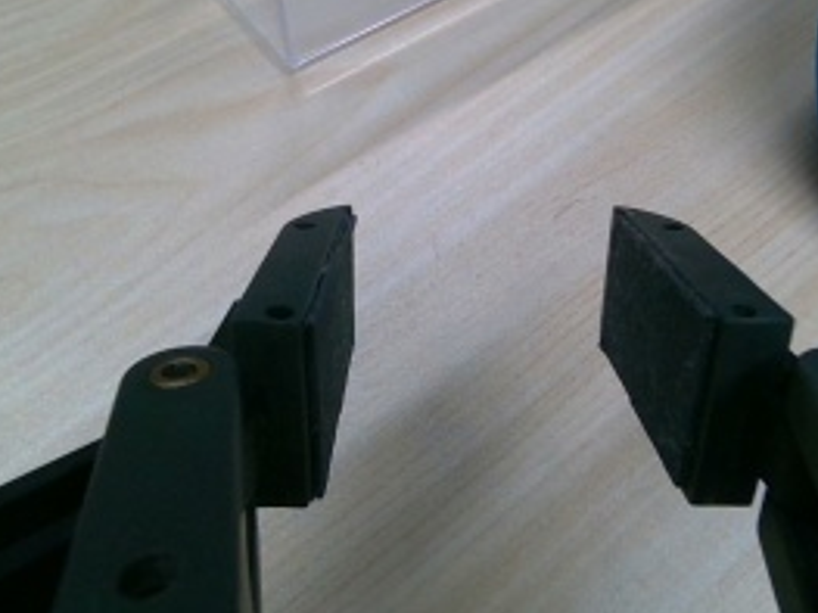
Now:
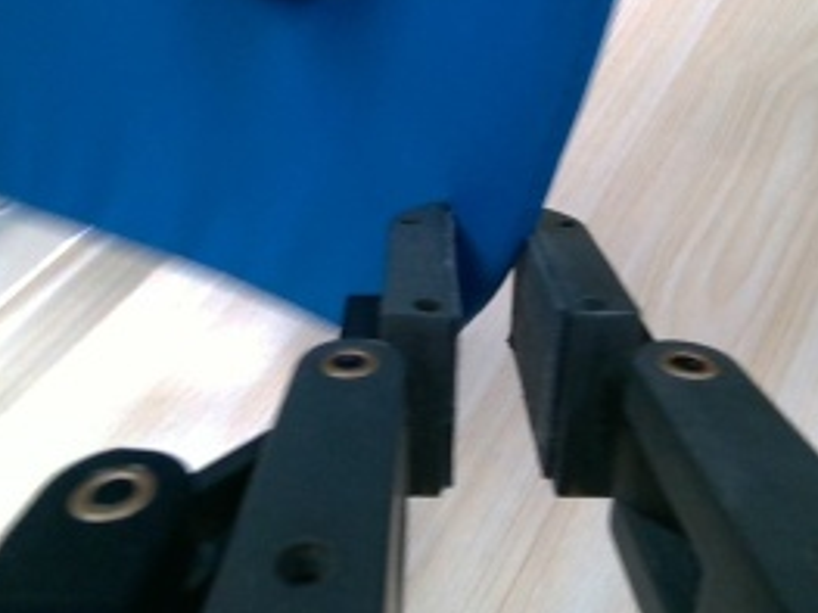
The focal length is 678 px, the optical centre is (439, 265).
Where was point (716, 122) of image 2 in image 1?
out of view
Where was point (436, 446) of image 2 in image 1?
on the gripper
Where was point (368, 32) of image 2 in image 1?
out of view
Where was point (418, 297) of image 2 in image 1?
on the gripper
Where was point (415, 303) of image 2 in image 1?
on the gripper
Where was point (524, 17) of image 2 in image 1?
out of view
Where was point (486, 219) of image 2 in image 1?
moved
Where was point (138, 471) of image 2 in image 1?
on the gripper
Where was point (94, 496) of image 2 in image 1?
on the gripper
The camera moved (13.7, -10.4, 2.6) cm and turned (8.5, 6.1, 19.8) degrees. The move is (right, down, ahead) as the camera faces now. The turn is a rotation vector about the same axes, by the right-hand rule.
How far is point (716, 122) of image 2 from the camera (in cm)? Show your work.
Same point in image 1: out of view, so can't triangulate
Depth by eye ≈ 24.3 cm
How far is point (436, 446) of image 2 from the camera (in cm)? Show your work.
Same point in image 1: it moves with the camera, so can't triangulate
Depth by eye ≈ 8.2 cm
